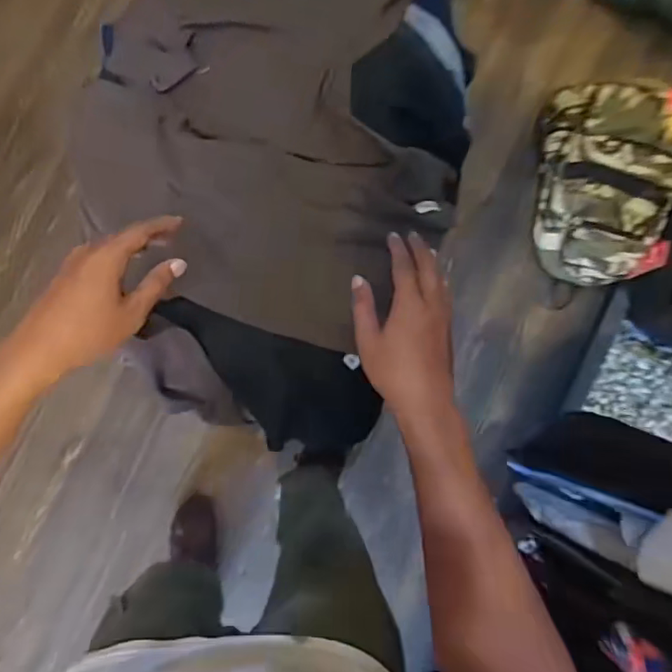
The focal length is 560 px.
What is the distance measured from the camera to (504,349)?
141.6 cm

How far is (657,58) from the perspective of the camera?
141.8 centimetres

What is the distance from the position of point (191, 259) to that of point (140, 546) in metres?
0.870

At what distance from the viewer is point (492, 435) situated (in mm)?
1413

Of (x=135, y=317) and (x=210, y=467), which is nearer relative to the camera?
(x=135, y=317)

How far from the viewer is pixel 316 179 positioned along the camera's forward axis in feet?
2.439

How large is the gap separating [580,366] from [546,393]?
10.2 centimetres

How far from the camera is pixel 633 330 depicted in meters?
1.348

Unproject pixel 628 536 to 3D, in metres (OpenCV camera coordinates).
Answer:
(0.312, 0.215, 0.595)

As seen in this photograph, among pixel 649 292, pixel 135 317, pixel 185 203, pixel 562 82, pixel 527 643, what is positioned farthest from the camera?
pixel 562 82

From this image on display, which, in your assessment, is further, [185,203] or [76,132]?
[76,132]

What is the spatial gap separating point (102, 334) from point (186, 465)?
97.7 centimetres

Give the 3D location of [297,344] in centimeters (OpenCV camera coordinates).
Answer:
(-5.5, 1.2, 80.4)

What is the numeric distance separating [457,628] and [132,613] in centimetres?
52.6

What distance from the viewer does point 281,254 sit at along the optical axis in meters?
0.769

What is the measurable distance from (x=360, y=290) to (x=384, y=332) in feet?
0.179

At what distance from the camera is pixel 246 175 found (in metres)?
0.740

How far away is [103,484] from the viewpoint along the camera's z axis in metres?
1.330

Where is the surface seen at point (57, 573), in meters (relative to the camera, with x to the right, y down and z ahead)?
(-0.651, 0.556, 1.330)

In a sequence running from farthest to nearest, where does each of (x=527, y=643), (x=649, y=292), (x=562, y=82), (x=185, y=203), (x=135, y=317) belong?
(x=562, y=82), (x=649, y=292), (x=185, y=203), (x=135, y=317), (x=527, y=643)

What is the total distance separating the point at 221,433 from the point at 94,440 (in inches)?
11.56

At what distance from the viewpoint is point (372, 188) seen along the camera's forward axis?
770 millimetres

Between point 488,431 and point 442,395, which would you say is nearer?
point 442,395
